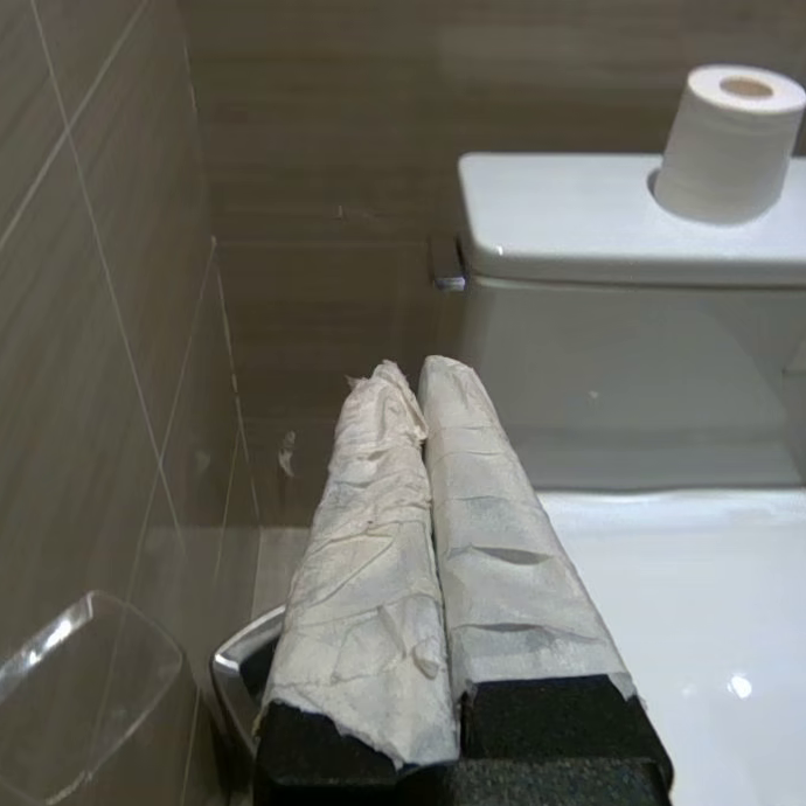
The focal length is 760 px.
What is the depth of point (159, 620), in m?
0.69
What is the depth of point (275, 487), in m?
1.26
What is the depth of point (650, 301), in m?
0.63
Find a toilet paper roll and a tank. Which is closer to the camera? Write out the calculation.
Toilet paper roll: pixel (731, 140), depth ≈ 59.7 cm
Tank: pixel (680, 340), depth ≈ 66.7 cm
Comparison: 59.7 < 66.7
Closer to the camera: toilet paper roll
